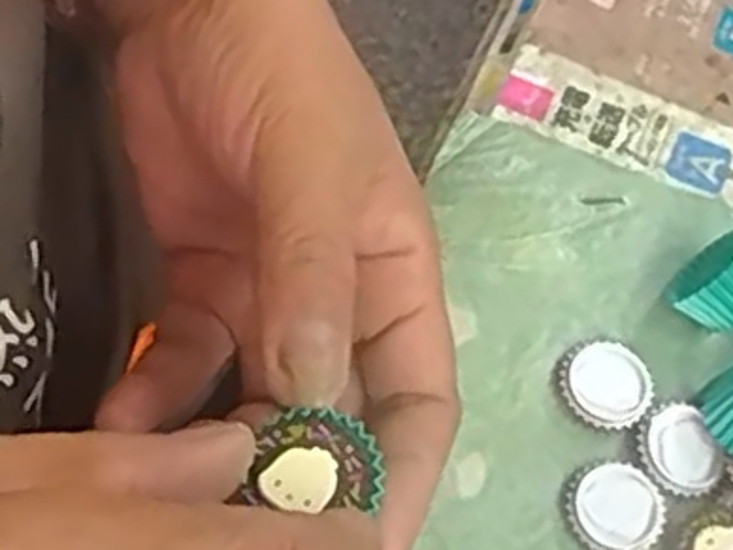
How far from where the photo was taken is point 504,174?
371 millimetres

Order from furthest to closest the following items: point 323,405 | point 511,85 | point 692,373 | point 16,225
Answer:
point 511,85 > point 692,373 > point 16,225 > point 323,405

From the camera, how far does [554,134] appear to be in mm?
383

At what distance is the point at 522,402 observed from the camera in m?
0.34

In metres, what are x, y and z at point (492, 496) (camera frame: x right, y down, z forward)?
(0.036, 0.064, 0.327)

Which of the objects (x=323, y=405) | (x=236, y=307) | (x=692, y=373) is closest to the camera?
(x=323, y=405)

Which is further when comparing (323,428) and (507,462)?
(507,462)

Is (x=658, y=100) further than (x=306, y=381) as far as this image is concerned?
Yes

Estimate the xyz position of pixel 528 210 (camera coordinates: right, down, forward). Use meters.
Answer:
(0.052, -0.021, 0.367)

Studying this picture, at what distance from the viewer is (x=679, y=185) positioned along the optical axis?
14.90 inches

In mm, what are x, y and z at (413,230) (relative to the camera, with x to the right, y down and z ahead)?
(12, -11, 286)

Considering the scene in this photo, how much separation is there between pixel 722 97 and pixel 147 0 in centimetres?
20.5

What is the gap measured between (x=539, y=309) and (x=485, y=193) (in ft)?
0.14

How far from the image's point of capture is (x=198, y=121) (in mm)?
283

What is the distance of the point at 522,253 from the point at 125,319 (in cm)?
13.2

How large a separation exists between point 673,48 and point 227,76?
197 mm

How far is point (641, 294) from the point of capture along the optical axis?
360mm

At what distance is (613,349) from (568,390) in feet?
0.07

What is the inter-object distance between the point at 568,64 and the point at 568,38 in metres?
0.01

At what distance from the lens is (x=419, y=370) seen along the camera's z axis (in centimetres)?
28.3

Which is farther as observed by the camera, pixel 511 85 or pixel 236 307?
pixel 511 85

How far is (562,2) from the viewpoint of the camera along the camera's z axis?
0.41 metres

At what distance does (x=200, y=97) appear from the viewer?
0.28m
